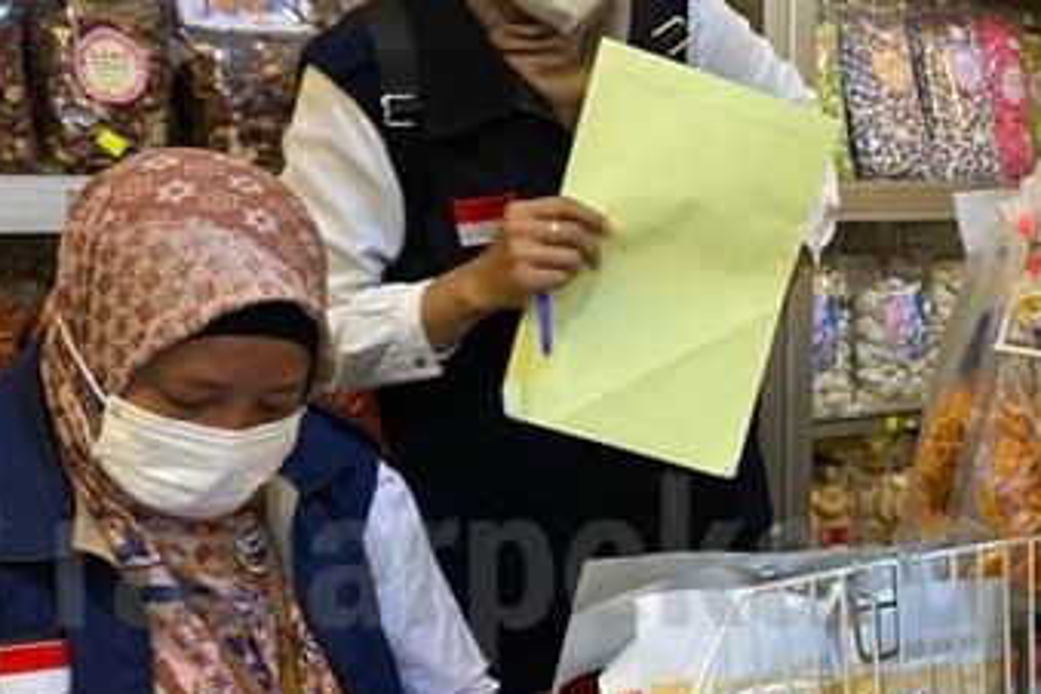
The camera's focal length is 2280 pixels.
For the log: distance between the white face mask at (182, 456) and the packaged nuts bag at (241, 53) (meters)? 0.9 metres
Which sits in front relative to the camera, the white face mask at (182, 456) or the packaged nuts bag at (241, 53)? the white face mask
